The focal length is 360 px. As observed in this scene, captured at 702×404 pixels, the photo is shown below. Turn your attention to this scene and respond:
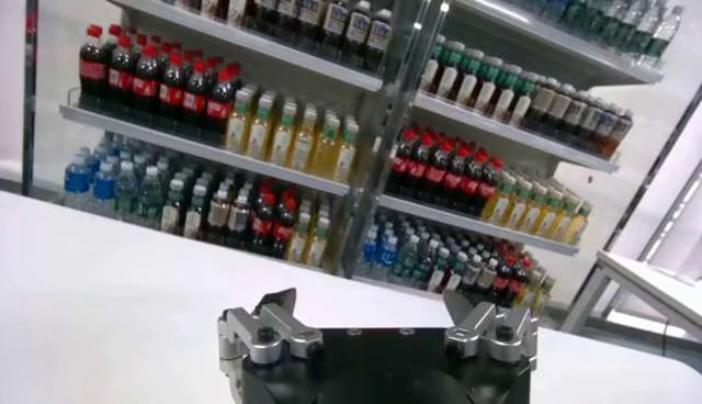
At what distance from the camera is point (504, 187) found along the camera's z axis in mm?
1343

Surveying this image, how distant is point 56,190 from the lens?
1127 mm

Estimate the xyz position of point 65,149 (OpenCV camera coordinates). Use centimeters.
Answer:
(-112.7, -22.8, 141.2)

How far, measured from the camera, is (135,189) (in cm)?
114.7

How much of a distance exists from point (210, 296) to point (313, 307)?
12.1cm

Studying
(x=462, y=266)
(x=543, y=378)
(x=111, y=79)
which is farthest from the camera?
(x=462, y=266)

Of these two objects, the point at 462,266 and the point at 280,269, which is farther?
the point at 462,266

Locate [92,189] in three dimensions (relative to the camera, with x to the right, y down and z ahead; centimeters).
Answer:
(-81.5, -5.8, 113.1)

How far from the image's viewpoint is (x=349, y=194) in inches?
48.35

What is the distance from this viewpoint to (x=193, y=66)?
109.9 cm

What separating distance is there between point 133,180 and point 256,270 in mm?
881

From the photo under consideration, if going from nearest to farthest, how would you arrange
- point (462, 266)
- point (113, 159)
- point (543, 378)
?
point (543, 378)
point (113, 159)
point (462, 266)

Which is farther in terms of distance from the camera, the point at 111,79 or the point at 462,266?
the point at 462,266

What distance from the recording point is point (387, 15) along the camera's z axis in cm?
112.6

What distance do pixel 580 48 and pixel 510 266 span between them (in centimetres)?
81.9

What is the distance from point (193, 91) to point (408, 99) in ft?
2.117

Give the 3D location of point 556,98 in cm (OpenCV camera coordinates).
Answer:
(73.1, -38.8, 127.7)

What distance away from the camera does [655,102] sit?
1.416 metres

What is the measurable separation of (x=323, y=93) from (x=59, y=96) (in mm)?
1008

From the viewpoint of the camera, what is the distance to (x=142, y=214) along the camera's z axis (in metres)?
1.184

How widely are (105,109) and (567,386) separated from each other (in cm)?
129.4

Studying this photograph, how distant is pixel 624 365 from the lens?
1.880ft

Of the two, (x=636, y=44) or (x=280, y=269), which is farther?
(x=636, y=44)
